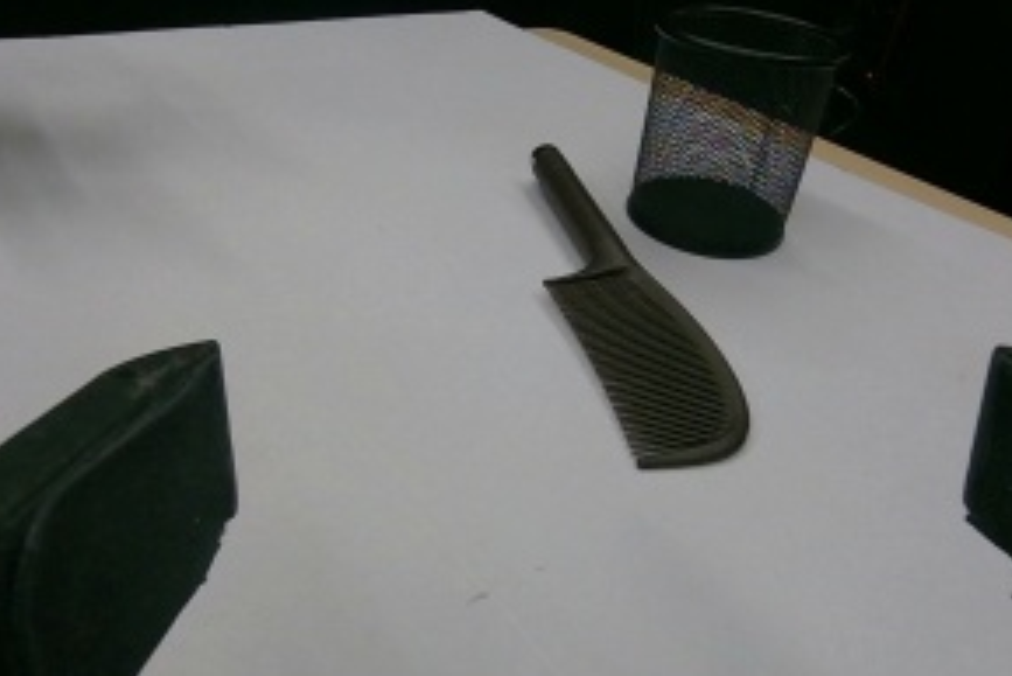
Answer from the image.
> Is the cup seen at (x=744, y=61) more than 2 in in width? Write 1 for yes and 0 for no.
1
> Tell which is farther away: the comb seen at (x=674, y=387) or the cup seen at (x=744, y=61).
The cup.
> Okay, and how long is the cup seen at (x=744, y=61)? Round it.
5 in.
